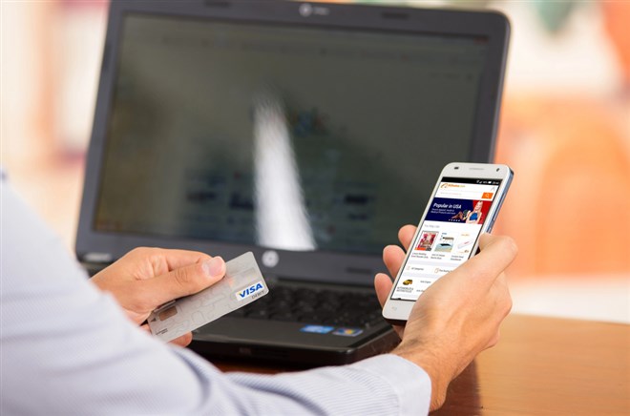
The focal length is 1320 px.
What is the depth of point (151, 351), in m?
0.667
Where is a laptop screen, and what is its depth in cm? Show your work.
Location: (282, 131)
Endpoints: (104, 148), (473, 116)
Size in the image = sqrt((473 - 104)^2 + (148 - 116)^2) = 370 px
Real size: about 32.2 cm
Distance from the camera = focal length * real size / size in the image = 1320 * 32.2 / 370 = 114.9 cm
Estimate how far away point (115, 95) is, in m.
1.183
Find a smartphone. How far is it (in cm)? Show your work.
Location: (448, 230)
Endpoints: (387, 320), (493, 165)
Size in the image = sqrt((493 - 387)^2 + (320 - 165)^2) = 188 px
Real size: about 12.9 cm
Distance from the camera = focal length * real size / size in the image = 1320 * 12.9 / 188 = 90.6 cm
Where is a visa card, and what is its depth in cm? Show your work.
Location: (211, 300)
Endpoints: (152, 332), (260, 272)
Size in the image = sqrt((260 - 152)^2 + (332 - 272)^2) = 124 px
Real size: about 8.2 cm
Distance from the camera = focal length * real size / size in the image = 1320 * 8.2 / 124 = 87.3 cm
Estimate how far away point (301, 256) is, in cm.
112.1
